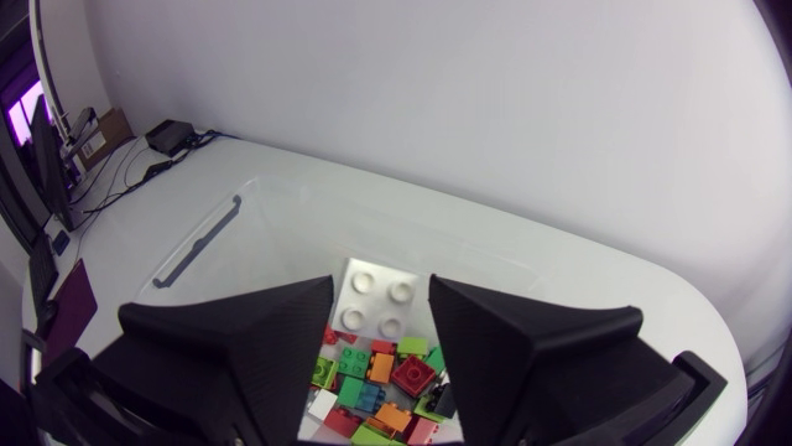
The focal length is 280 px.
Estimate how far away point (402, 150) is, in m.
0.491
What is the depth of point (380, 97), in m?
0.437
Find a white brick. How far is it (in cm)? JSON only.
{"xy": [379, 301], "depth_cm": 12.2}
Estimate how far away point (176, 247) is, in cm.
20.0
